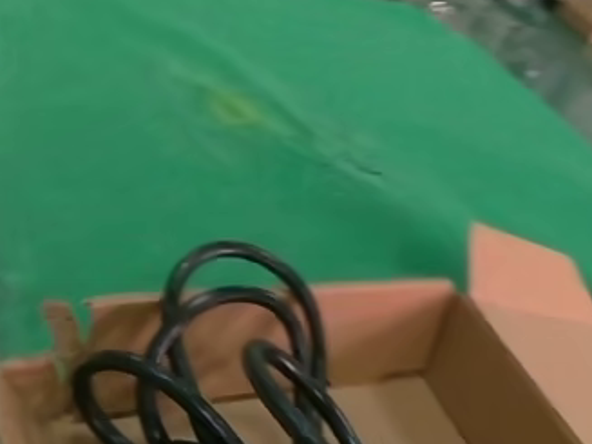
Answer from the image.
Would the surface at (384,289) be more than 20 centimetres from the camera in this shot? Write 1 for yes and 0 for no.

1

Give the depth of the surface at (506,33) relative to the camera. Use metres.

From the viewpoint of this photo, the surface at (506,33) is 3.841 metres away.

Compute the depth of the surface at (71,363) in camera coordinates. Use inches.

From the lens, the surface at (71,363) is about 10.5 inches away.

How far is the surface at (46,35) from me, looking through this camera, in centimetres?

Seen from the camera, the surface at (46,35) lies at a depth of 51.2 centimetres.

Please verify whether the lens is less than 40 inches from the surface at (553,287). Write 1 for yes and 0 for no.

1

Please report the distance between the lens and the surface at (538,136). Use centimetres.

The surface at (538,136) is at a depth of 69.0 centimetres.

